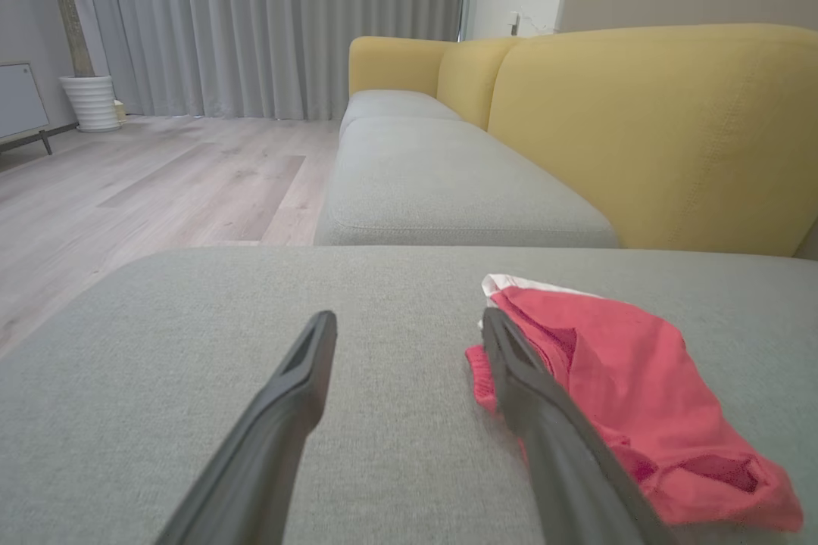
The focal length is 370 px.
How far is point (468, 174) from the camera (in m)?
0.781
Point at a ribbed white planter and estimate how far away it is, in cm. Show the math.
Position in the image: (94, 102)
Edge pixels: (73, 109), (113, 93)
Size in the image = √((113 - 73)² + (109 - 93)²) = 43 px
Real size ≈ 29.9 cm
Depth = focal length · real size / size in the image = 370 · 29.9 / 43 = 257.3 cm
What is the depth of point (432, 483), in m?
0.209
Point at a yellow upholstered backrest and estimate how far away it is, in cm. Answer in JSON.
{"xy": [680, 136], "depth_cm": 60.1}
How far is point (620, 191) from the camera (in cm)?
74.0
